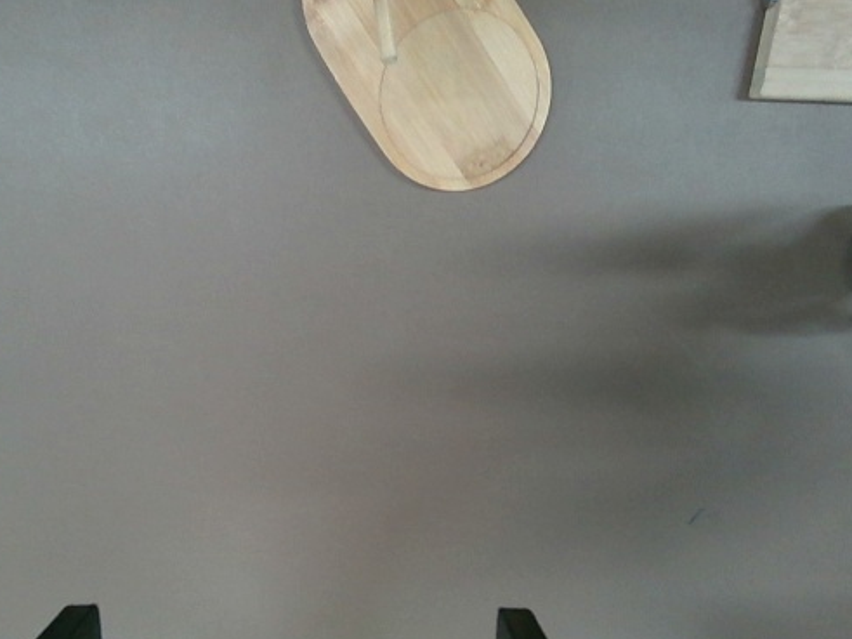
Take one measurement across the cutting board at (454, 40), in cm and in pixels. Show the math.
Actual size ≈ 13.8 cm
Endpoints: (353, 105), (516, 2)
Apparent size = √((516 − 353)² + (105 − 2)²) = 193 px
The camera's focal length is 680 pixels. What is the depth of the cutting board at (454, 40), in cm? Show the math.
Depth = focal length × actual size / apparent size = 680 × 13.8 / 193 = 48.6 cm
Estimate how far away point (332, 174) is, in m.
0.533
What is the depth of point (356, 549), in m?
0.642
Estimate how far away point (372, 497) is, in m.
0.624
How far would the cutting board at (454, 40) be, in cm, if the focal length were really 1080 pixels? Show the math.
Depth = focal length × actual size / apparent size = 1080 × 13.8 / 193 = 77.2 cm
